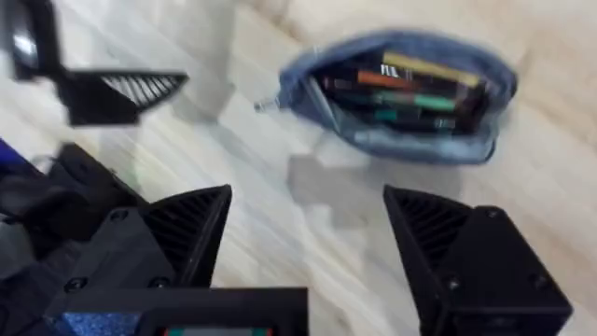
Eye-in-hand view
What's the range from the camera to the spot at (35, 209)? 352 millimeters
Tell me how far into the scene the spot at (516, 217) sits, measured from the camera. 379 millimeters
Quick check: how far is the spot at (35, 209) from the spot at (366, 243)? 362 millimeters
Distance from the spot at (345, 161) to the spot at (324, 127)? 48 millimeters
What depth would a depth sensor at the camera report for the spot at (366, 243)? 416 millimeters
